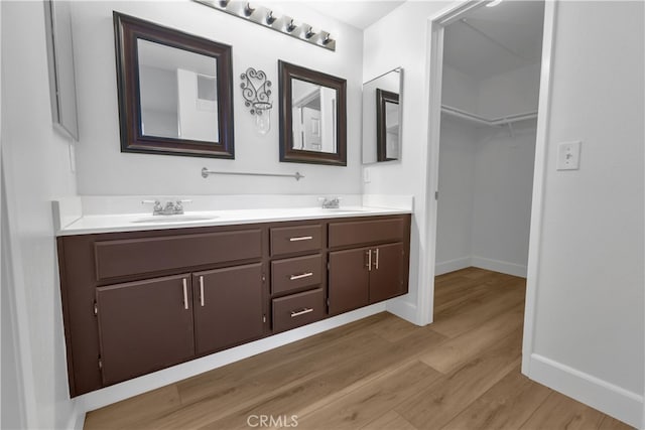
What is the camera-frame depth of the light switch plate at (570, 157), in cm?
131.3
